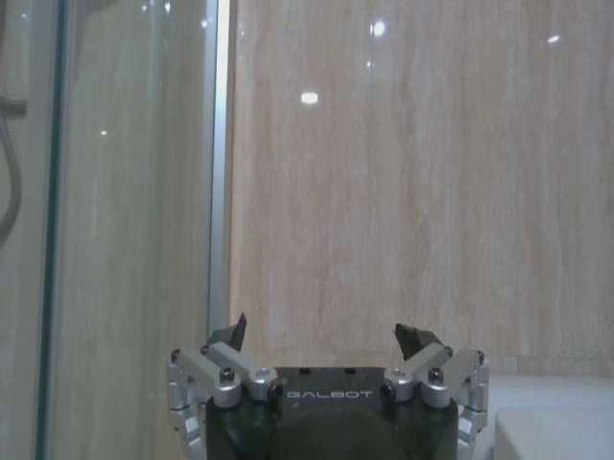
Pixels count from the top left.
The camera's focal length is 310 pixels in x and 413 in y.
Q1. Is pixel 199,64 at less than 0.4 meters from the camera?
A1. No

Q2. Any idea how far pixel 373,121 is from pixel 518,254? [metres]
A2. 0.334

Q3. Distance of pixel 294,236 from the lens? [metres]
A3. 0.585

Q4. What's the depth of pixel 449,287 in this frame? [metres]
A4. 0.576

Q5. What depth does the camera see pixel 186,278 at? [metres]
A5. 0.528

